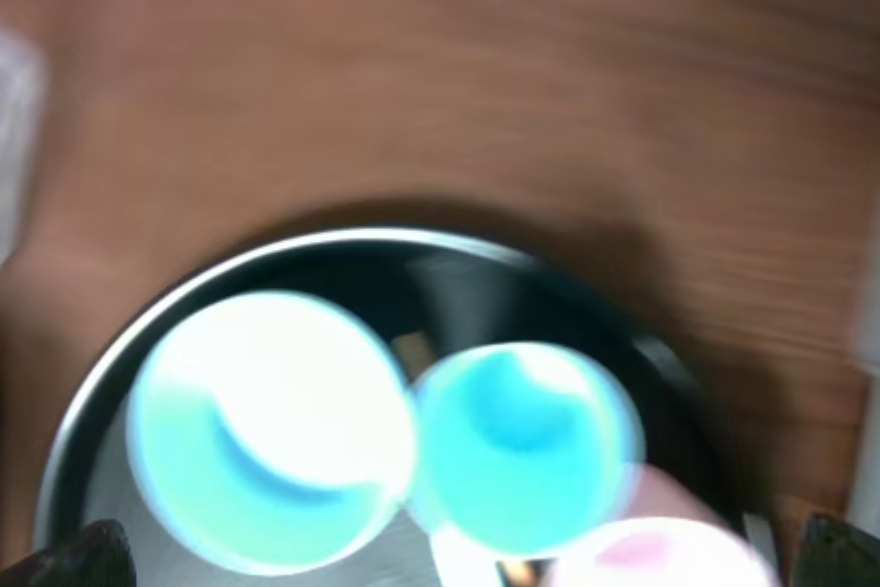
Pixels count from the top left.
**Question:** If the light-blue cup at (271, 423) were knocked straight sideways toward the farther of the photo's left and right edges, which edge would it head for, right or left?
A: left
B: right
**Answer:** B: right

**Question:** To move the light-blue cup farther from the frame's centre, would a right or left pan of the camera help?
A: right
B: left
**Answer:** A: right

